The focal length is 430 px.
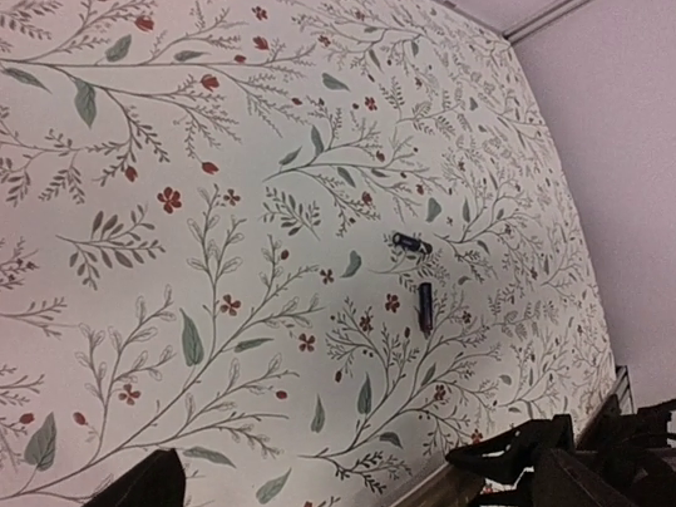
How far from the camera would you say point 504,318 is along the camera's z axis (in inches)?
18.20

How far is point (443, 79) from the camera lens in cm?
52.2

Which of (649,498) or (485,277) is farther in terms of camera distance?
(485,277)

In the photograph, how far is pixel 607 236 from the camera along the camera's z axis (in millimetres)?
719

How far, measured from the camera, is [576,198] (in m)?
0.76

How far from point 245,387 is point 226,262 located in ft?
0.27

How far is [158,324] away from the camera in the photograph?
240mm

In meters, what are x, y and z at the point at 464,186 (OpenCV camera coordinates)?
(0.147, -0.078, 0.479)

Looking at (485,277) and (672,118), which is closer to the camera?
(485,277)

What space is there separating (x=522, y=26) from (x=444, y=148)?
53.9cm

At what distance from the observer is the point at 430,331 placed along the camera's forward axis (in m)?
0.38

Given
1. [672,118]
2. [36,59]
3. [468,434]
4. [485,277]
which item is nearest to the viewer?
[36,59]

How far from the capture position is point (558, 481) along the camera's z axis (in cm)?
7.9

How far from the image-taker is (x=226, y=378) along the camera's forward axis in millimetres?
256

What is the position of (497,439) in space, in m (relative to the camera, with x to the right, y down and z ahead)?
(0.130, 0.153, 0.313)

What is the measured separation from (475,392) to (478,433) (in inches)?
1.69

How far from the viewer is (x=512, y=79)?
2.256 ft

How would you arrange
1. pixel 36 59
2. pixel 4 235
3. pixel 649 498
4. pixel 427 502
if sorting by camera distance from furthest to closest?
pixel 427 502, pixel 36 59, pixel 4 235, pixel 649 498

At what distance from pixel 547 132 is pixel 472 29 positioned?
243 mm

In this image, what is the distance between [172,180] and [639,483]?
1.073 feet

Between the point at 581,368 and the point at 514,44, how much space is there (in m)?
0.68

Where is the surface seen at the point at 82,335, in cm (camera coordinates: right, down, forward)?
(-14.5, 4.5, 20.9)

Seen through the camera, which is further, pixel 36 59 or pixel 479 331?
pixel 479 331
